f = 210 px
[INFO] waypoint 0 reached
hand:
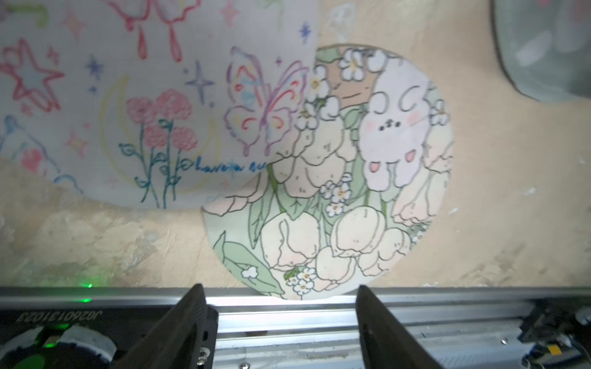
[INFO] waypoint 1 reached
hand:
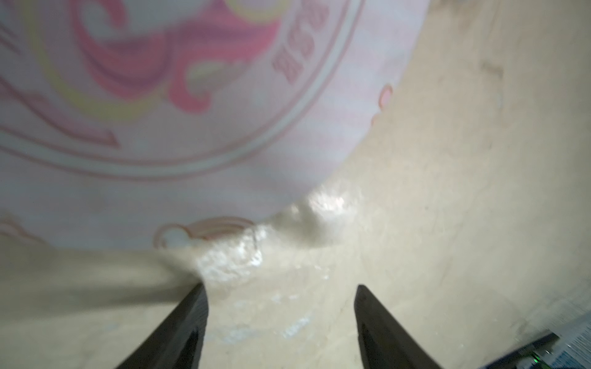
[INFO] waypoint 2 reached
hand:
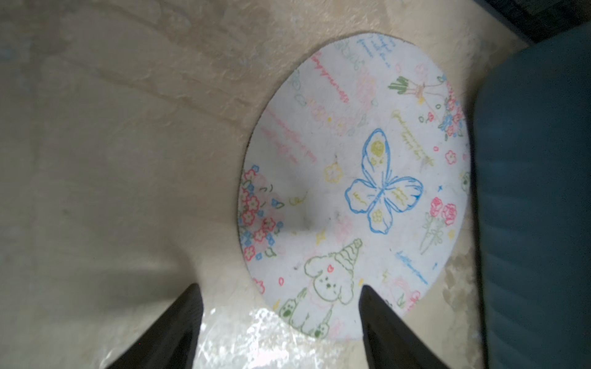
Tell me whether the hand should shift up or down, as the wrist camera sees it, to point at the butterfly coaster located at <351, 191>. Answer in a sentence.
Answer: In the camera picture, the vertical way to aim at the butterfly coaster located at <351, 191> is up.
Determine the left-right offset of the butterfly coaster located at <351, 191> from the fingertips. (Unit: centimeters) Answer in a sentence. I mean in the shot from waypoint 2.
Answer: Measured sideways from the fingers, the position of the butterfly coaster located at <351, 191> is 3.6 cm to the right.
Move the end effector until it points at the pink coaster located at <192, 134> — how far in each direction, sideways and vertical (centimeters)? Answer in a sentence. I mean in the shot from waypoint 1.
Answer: The planar move that aligns the end effector with the pink coaster located at <192, 134> is 2.9 cm to the left and 7.2 cm up.
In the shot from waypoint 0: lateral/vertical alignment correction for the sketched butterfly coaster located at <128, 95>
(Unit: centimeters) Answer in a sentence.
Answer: To aim the arm at the sketched butterfly coaster located at <128, 95>, jog it 7.9 cm to the left and 7.7 cm up.
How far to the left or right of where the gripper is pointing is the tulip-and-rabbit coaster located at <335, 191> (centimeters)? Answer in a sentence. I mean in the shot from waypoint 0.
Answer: For the fingers to line up with the tulip-and-rabbit coaster located at <335, 191>, the hand should shift 3.3 cm to the right.
